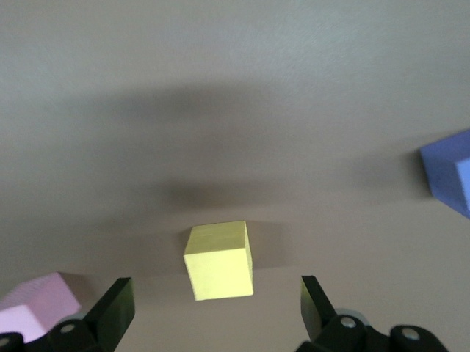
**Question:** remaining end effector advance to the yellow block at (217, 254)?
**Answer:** 4.6 inches.

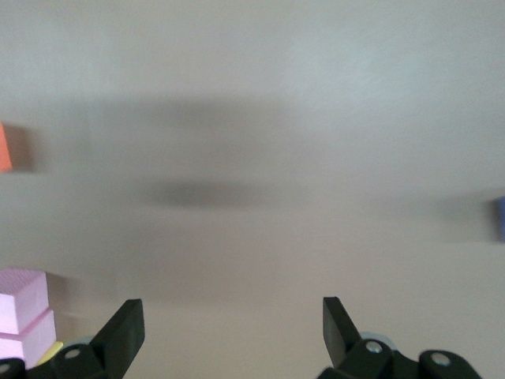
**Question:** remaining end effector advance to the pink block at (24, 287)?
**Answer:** 9.7 inches.

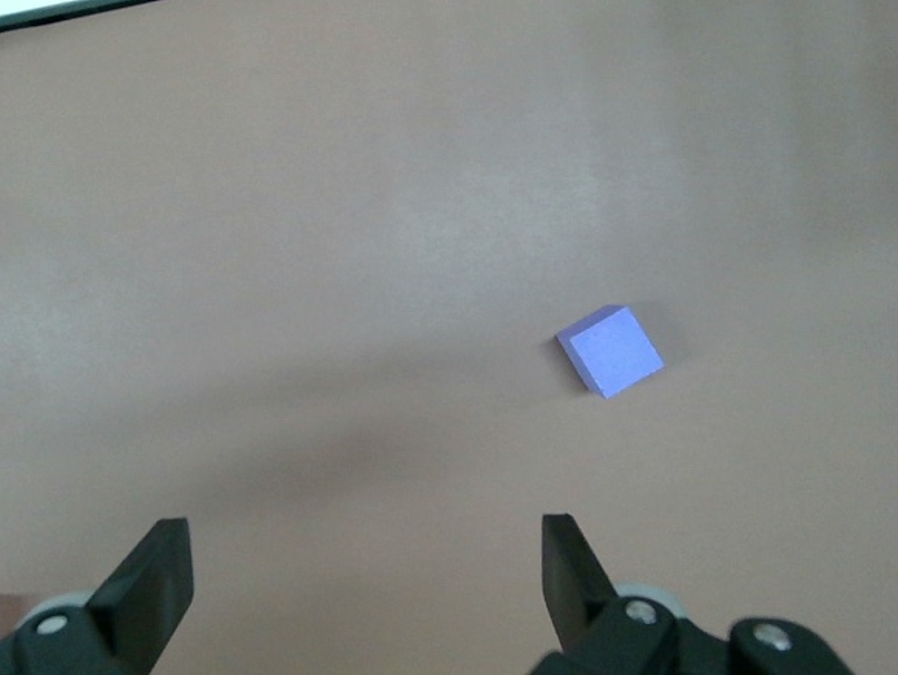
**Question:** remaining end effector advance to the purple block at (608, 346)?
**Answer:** 13.8 inches.

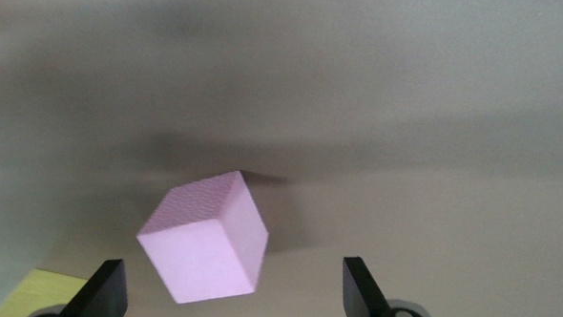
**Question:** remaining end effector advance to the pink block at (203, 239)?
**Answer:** 2.5 inches.

